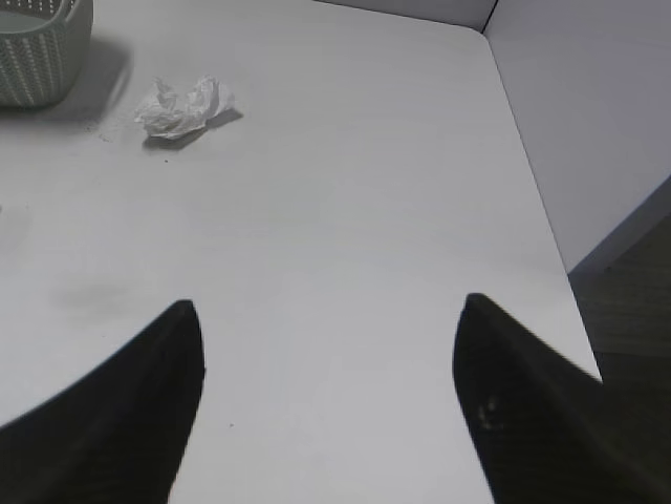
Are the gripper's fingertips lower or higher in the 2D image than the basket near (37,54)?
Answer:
Lower
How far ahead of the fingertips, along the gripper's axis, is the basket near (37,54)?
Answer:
34.3 centimetres
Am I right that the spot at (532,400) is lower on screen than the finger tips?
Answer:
Yes
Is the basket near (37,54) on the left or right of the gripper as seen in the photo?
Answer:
Left
